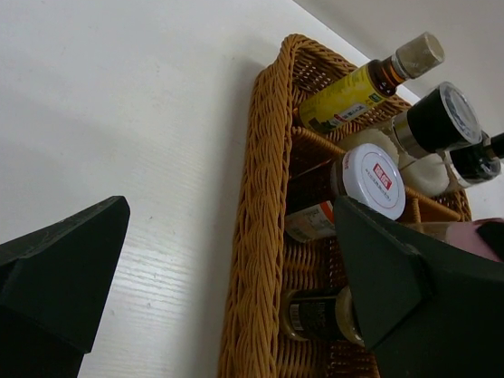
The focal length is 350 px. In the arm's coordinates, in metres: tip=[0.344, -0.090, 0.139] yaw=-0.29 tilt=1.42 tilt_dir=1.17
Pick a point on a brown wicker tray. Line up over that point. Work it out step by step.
Brown wicker tray: at (270, 264)
Where the gripper would land: (128, 264)
Offset right in the image ≈ 0.074 m
Offset up in the image ≈ -0.002 m
Image right, in the arm's axes = (cos(yaw), sin(yaw)) = (cos(-0.29), sin(-0.29)) = (0.958, -0.286)
Image up, in the arm's axes = (-sin(yaw), cos(yaw)) = (0.286, 0.958)
Move = offset right × image right + offset up × image up = 0.074 × (0.958, -0.286) + (-0.002) × (0.286, 0.958) = (0.070, -0.023) m
Target = tip + move = (0.344, -0.090) + (0.070, -0.023) = (0.414, -0.113) m
Distance to move = √(0.070² + (-0.023)²) = 0.074 m
Already lined up (within 0.02 m)? 0.074 ≥ 0.02, so no
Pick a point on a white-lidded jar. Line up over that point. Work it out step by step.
White-lidded jar: at (365, 174)
Where the gripper would land: (128, 264)
Offset right in the image ≈ 0.129 m
Offset up in the image ≈ 0.060 m
Image right, in the arm's axes = (cos(yaw), sin(yaw)) = (cos(-0.29), sin(-0.29)) = (0.958, -0.286)
Image up, in the arm's axes = (-sin(yaw), cos(yaw)) = (0.286, 0.958)
Move = offset right × image right + offset up × image up = 0.129 × (0.958, -0.286) + 0.060 × (0.286, 0.958) = (0.141, 0.021) m
Target = tip + move = (0.344, -0.090) + (0.141, 0.021) = (0.485, -0.069) m
Distance to move = √(0.141² + 0.021²) = 0.143 m
Already lined up (within 0.02 m)? 0.143 ≥ 0.02, so no
